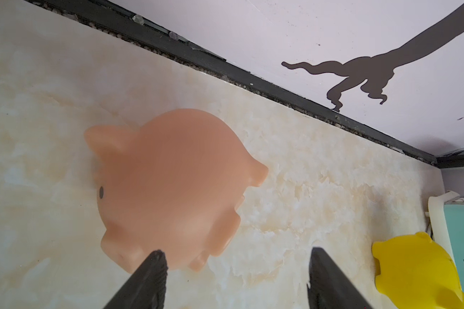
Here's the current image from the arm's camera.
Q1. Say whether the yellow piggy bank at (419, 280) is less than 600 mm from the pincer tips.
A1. Yes.

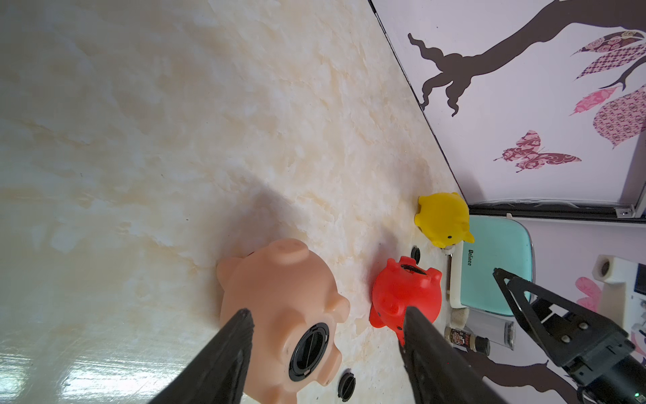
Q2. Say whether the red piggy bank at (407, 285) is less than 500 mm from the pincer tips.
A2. Yes.

